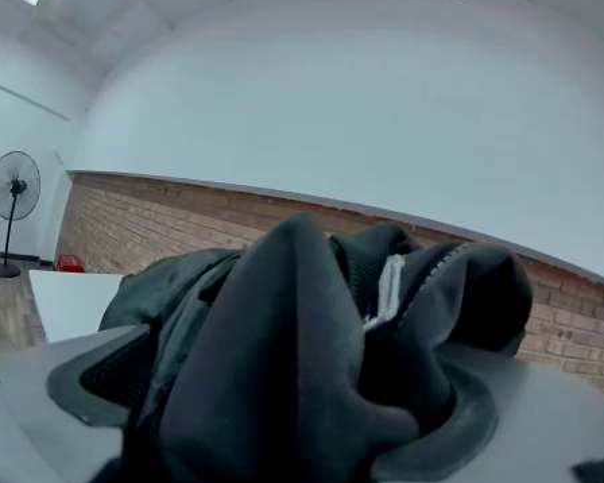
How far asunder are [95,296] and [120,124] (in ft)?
4.726

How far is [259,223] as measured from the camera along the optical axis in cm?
81.8

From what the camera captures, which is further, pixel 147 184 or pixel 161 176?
pixel 147 184

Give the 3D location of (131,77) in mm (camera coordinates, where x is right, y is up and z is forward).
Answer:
(-1626, 1655, 1207)

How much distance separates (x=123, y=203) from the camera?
44.03 inches

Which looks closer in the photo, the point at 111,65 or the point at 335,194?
the point at 335,194

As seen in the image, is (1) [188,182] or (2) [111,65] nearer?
(1) [188,182]

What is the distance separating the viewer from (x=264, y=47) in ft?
2.623

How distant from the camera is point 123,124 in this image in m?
1.099

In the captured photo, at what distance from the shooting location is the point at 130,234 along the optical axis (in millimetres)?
1050

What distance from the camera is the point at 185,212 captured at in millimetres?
936

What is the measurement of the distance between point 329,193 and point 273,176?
22.0cm

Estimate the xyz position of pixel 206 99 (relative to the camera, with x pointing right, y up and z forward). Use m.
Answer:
(-0.481, 0.766, 0.858)

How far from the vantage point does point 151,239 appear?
0.984 m

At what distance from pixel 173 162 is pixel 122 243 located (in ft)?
2.460

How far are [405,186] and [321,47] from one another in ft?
2.448

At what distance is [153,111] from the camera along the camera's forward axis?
0.990 meters

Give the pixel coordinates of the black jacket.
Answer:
[271, 321]
